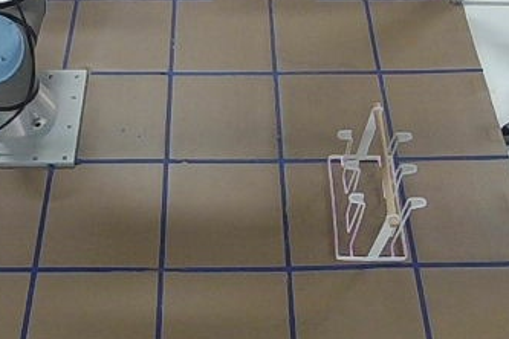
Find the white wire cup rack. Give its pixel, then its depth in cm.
(370, 214), 111.5 cm
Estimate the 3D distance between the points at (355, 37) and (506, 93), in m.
0.390
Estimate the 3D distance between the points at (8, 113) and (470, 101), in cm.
99.0
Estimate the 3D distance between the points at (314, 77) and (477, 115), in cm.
36.4
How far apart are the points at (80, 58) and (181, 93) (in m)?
0.260
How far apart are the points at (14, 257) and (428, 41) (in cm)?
104.3
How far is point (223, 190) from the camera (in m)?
1.148
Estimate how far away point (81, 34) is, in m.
1.354
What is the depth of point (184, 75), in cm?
129.6
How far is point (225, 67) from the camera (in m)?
1.305
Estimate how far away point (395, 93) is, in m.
1.259
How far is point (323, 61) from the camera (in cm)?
130.8
